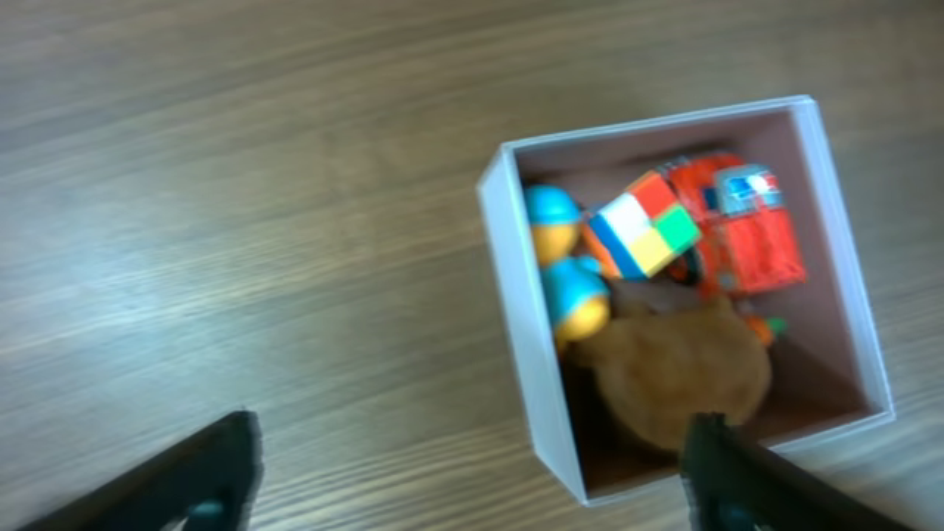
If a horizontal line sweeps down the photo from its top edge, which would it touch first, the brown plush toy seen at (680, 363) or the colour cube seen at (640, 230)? the colour cube
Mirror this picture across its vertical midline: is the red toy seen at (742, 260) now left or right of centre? left
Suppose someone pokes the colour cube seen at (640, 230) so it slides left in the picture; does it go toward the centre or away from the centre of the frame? toward the centre
